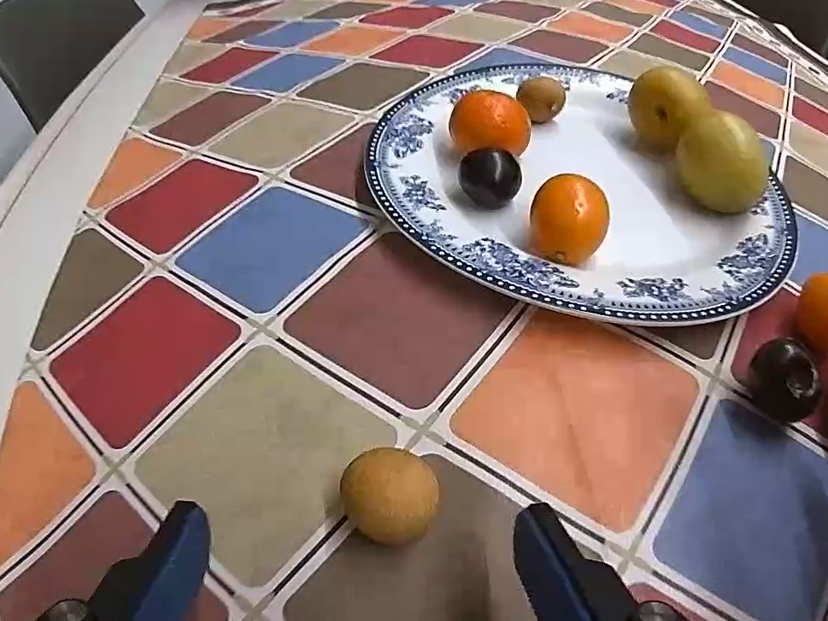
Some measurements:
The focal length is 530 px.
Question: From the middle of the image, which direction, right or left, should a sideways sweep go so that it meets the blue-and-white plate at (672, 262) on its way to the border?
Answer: right

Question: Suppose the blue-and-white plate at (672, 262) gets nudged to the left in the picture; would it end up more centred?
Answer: yes

